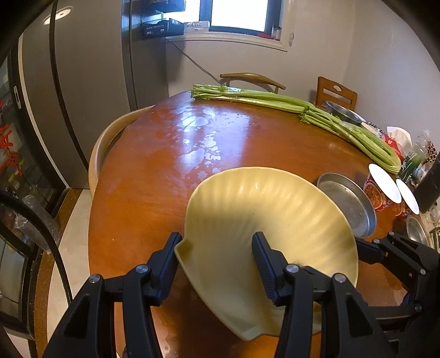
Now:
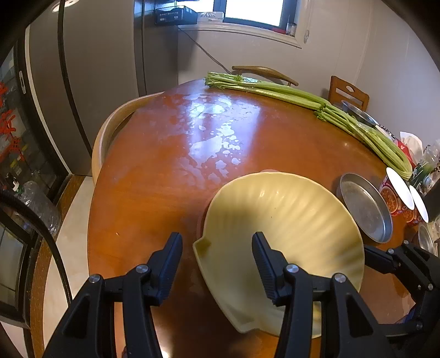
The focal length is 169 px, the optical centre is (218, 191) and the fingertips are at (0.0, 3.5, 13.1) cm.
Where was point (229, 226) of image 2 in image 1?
[209, 225]
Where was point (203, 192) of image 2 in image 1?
[186, 200]
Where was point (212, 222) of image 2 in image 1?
[192, 222]
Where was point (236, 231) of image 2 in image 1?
[219, 231]
